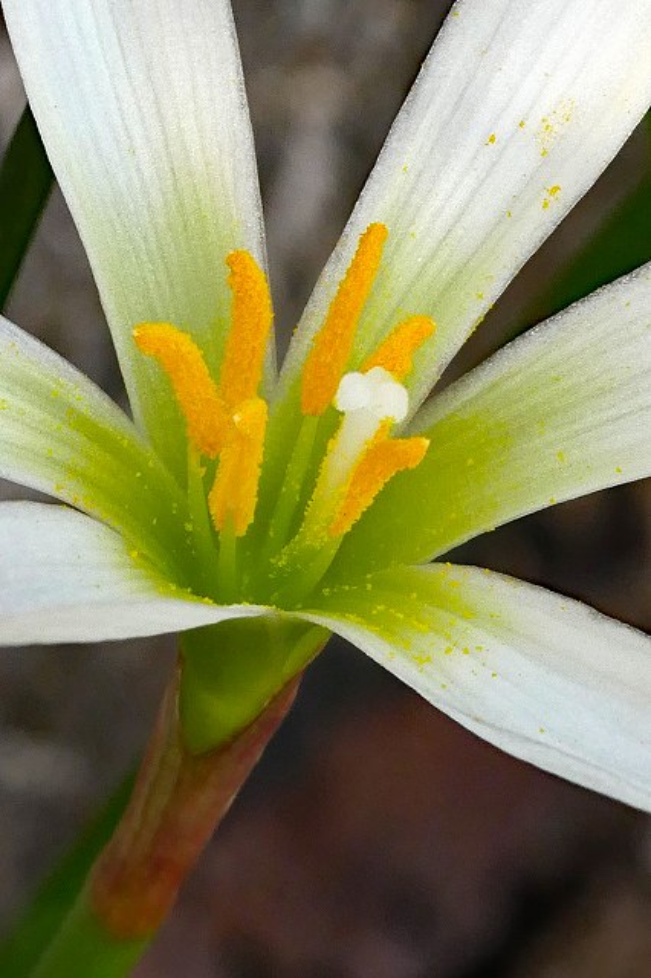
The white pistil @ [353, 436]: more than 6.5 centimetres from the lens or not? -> Yes
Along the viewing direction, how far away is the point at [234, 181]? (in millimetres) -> 125 millimetres
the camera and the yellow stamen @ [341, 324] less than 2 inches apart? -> No
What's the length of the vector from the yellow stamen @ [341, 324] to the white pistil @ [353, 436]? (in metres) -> 0.007 metres
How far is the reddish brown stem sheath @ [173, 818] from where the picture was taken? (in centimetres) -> 12.0 centimetres
